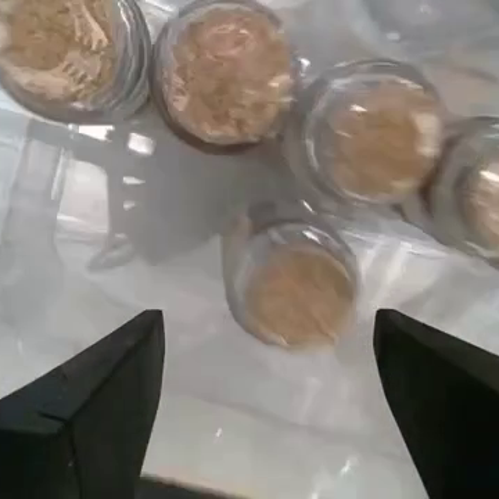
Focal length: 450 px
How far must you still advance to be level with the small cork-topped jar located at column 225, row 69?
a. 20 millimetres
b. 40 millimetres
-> a.
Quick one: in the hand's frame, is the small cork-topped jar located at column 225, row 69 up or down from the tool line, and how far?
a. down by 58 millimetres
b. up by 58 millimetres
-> b.
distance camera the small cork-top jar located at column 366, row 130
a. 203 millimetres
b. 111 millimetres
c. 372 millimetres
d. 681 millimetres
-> b.
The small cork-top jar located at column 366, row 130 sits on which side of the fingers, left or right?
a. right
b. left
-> a.
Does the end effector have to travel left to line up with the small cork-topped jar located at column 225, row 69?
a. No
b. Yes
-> b.
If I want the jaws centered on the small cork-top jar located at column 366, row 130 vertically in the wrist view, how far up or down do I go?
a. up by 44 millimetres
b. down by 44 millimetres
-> a.
